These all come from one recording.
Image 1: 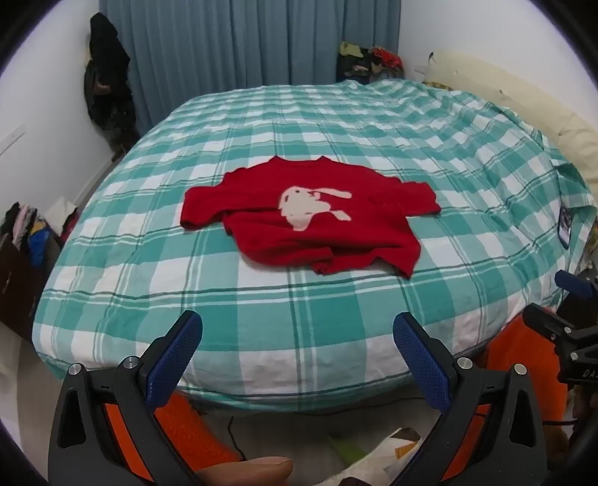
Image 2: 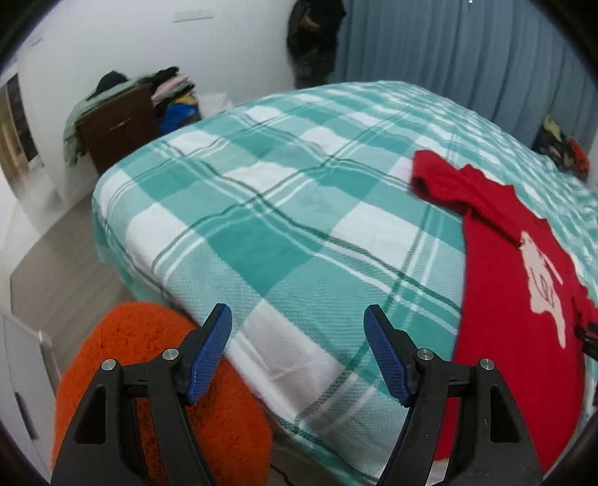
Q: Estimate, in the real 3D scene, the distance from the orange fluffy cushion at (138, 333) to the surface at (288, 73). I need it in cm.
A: 257.2 cm
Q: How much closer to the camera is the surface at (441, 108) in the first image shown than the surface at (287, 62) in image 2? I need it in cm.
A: 92.9 cm
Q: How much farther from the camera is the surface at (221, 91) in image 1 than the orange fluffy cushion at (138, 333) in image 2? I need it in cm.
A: 177.1 cm
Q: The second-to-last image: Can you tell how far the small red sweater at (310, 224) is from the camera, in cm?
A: 39.4 cm
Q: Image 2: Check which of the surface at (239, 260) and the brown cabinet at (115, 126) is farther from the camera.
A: the brown cabinet at (115, 126)
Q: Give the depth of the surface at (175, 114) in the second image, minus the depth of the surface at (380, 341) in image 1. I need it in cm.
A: 72.7 cm
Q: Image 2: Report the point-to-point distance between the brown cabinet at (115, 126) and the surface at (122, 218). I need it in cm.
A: 95.8 cm
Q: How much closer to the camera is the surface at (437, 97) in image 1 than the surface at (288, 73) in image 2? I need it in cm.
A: 101.9 cm
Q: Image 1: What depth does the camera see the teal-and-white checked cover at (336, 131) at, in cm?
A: 75.9 cm
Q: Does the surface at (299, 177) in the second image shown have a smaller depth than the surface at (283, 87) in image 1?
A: yes
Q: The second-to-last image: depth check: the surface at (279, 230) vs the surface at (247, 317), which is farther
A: the surface at (279, 230)
